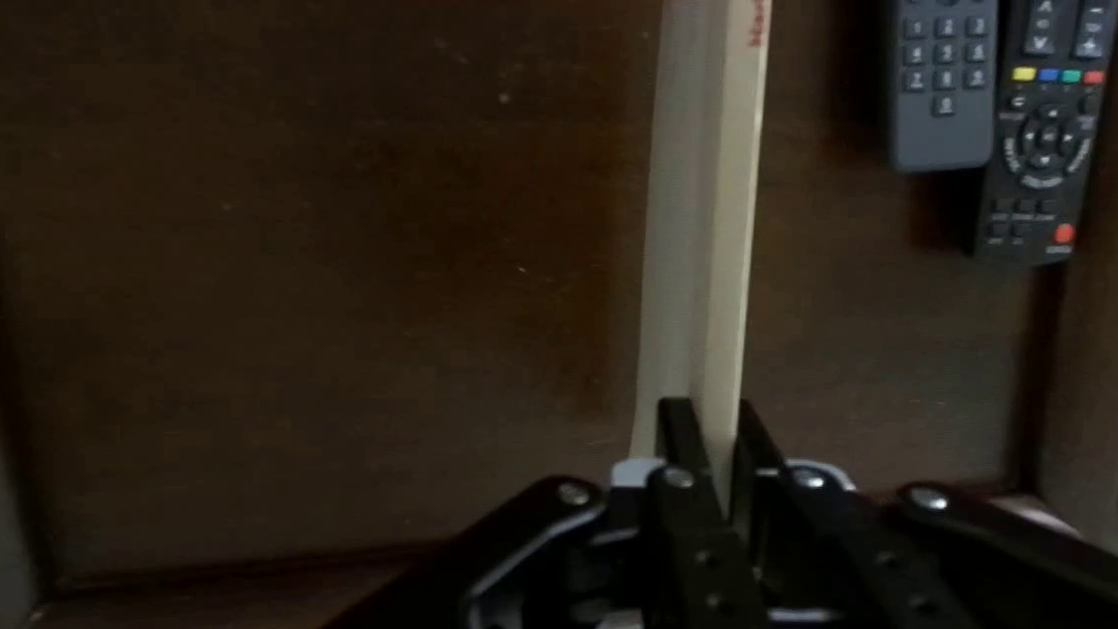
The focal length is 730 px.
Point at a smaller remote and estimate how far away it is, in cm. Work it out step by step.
Position in the image: (940, 48)
Edge pixels: (885, 86), (994, 86)
Size in the image = 994 − 885 = 109 px
Actual size ≈ 4.4 cm
Depth = focal length × actual size / size in the image = 730 × 4.4 / 109 = 29.5 cm
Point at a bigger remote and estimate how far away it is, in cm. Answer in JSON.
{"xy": [1059, 36], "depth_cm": 28.5}
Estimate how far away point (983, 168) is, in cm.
29.9
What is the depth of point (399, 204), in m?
0.282
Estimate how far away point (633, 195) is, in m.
0.298
